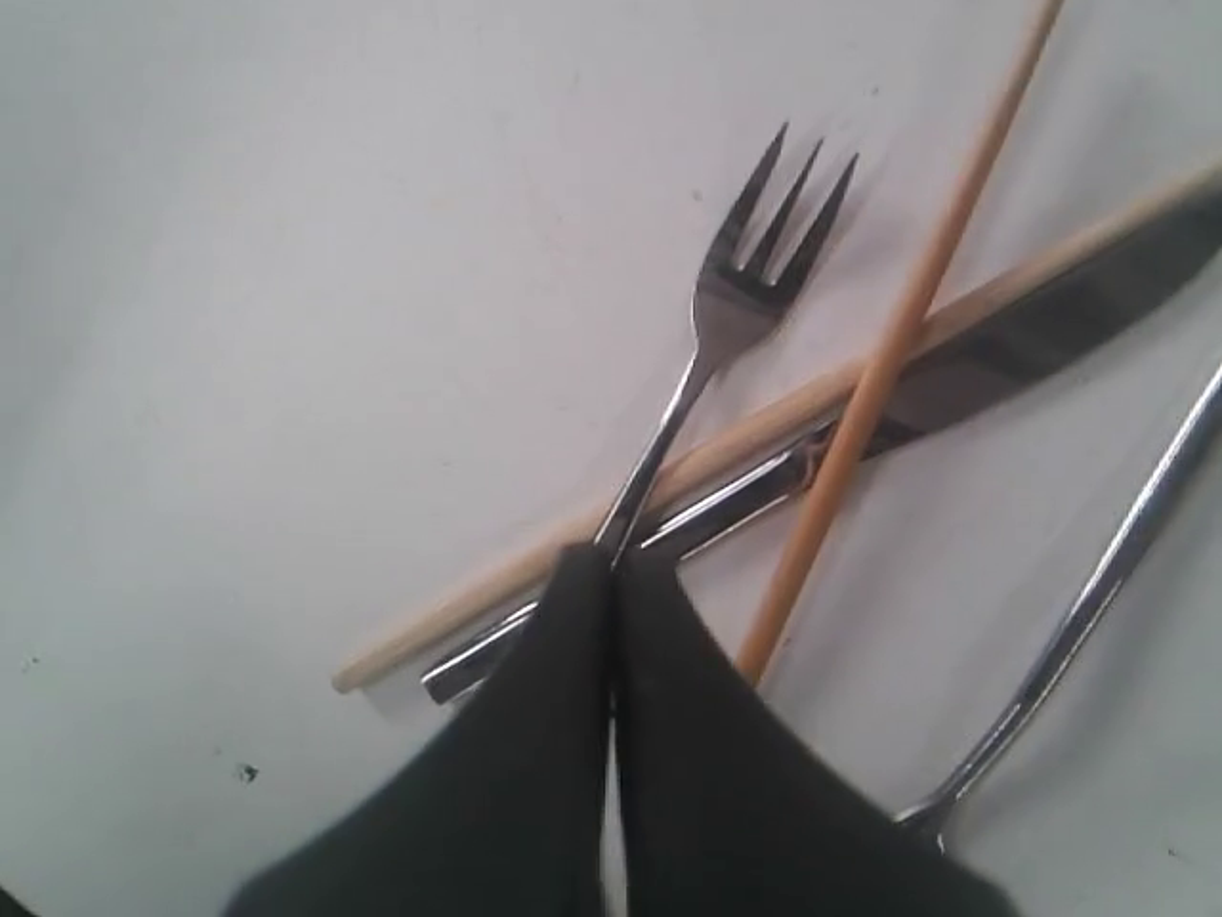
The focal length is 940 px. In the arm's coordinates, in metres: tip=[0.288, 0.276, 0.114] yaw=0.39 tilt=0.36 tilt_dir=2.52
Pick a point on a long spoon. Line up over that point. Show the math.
Long spoon: pixel (1108, 574)
Spot straight below the gripper: (687, 541)
Gap right in the image: about 0.096 m
Gap up in the image: about -0.003 m
Image right, in the arm's axes = (cos(yaw), sin(yaw)) = (cos(0.39), sin(0.39)) = (0.925, 0.380)
Image up, in the arm's axes = (-sin(yaw), cos(yaw)) = (-0.380, 0.925)
Move = gap right * image right + gap up * image up = 0.096 * (0.925, 0.380) + (-0.003) * (-0.380, 0.925) = (0.090, 0.034) m
Target = tip + move = (0.288, 0.276) + (0.090, 0.034) = (0.378, 0.310) m
Length of the move = sqrt(0.090^2 + 0.034^2) = 0.096 m
Lined up before the move (within 0.02 m)? 0.096 >= 0.02, so no
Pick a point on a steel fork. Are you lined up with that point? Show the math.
Steel fork: pixel (737, 304)
Spot straight below the gripper: (687, 541)
Gap right in the image: about 0.011 m
Gap up in the image: about 0.057 m
Image right, in the arm's axes = (cos(yaw), sin(yaw)) = (cos(0.39), sin(0.39)) = (0.925, 0.380)
Image up, in the arm's axes = (-sin(yaw), cos(yaw)) = (-0.380, 0.925)
Move = gap right * image right + gap up * image up = 0.011 * (0.925, 0.380) + 0.057 * (-0.380, 0.925) = (-0.011, 0.057) m
Target = tip + move = (0.288, 0.276) + (-0.011, 0.057) = (0.277, 0.333) m
Length of the move = sqrt((-0.011)^2 + 0.057^2) = 0.058 m
Lined up (within 0.02 m)? 0.058 >= 0.02, so no
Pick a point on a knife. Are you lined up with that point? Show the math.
Knife: pixel (1032, 323)
Spot straight below the gripper: (687, 541)
Gap right in the image: about 0.077 m
Gap up in the image: about 0.054 m
Image right, in the arm's axes = (cos(yaw), sin(yaw)) = (cos(0.39), sin(0.39)) = (0.925, 0.380)
Image up, in the arm's axes = (-sin(yaw), cos(yaw)) = (-0.380, 0.925)
Move = gap right * image right + gap up * image up = 0.077 * (0.925, 0.380) + 0.054 * (-0.380, 0.925) = (0.051, 0.079) m
Target = tip + move = (0.288, 0.276) + (0.051, 0.079) = (0.339, 0.355) m
Length of the move = sqrt(0.051^2 + 0.079^2) = 0.094 m
Lined up (within 0.02 m)? 0.094 >= 0.02, so no
